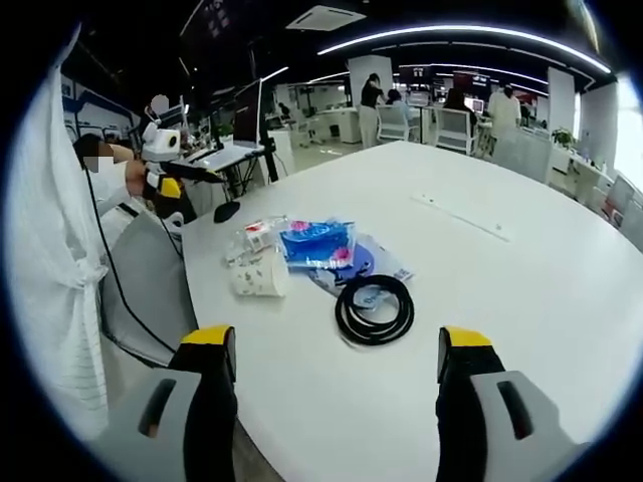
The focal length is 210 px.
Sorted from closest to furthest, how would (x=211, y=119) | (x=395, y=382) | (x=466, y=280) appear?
(x=395, y=382) < (x=466, y=280) < (x=211, y=119)

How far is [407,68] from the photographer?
2603 millimetres

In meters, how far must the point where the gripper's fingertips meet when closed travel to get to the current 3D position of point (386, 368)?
0.151

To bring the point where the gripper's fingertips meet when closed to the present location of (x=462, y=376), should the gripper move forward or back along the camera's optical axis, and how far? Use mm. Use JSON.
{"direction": "back", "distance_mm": 70}

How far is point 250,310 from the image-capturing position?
0.311 meters

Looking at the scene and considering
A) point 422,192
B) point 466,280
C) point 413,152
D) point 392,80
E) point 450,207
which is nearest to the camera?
point 466,280

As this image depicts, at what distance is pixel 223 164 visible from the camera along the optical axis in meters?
0.579

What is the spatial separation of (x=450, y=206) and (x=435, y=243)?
0.564 feet

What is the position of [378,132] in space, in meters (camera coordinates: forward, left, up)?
(2.960, -0.708, 1.587)

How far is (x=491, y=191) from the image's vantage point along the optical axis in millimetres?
537

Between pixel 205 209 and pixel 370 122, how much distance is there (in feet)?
9.845

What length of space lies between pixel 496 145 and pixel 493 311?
1492mm

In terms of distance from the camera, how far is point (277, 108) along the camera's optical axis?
190.20 inches

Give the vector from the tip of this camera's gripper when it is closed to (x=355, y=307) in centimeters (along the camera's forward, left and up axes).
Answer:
(16.3, -2.1, -4.9)

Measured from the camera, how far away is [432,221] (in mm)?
449

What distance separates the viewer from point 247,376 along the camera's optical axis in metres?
0.220

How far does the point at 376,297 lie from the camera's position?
291mm

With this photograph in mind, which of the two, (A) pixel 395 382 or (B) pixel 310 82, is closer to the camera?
(A) pixel 395 382

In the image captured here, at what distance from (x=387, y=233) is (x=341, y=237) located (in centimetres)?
12.0

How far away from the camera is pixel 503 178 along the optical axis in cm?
61.9

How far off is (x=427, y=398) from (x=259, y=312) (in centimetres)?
27.1

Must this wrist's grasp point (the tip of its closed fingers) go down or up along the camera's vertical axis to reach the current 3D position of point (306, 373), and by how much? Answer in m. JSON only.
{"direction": "down", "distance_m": 0.118}

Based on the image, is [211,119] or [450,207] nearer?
[450,207]

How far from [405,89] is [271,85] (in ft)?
11.667

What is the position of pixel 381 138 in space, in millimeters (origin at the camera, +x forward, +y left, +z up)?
(2963, -750, 1483)

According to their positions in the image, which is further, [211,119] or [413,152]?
[211,119]

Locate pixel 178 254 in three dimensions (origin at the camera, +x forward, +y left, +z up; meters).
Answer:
(0.471, 0.424, -0.055)
